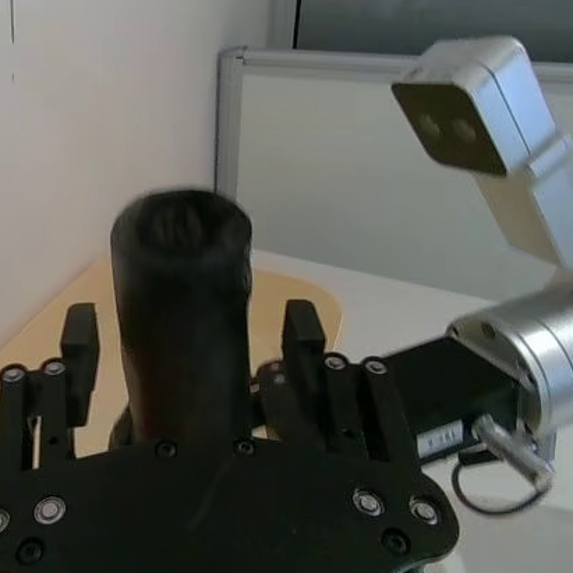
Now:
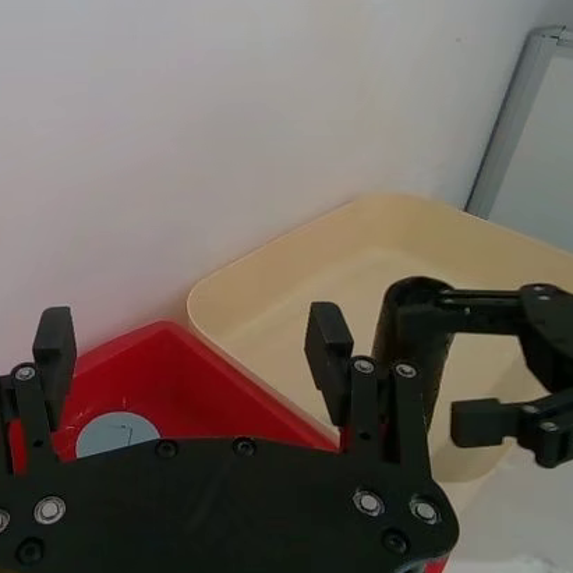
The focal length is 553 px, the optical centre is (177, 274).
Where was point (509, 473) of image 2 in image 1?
hidden
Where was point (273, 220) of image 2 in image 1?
out of view
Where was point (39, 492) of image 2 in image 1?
on the gripper
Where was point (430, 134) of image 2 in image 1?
[150, 176]
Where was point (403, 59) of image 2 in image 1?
[92, 116]
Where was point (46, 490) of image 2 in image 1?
on the gripper
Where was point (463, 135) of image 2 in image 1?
[187, 165]
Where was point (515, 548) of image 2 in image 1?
out of view
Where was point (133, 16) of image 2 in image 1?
out of view
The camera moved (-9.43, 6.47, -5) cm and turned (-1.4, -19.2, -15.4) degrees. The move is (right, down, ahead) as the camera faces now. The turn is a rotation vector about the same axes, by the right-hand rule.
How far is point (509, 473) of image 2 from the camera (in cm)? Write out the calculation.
In image 1: hidden, so can't triangulate
Depth by eye ≈ 41.3 cm
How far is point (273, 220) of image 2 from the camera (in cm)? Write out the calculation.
In image 1: out of view, so can't triangulate
Depth by eye ≈ 52.2 cm
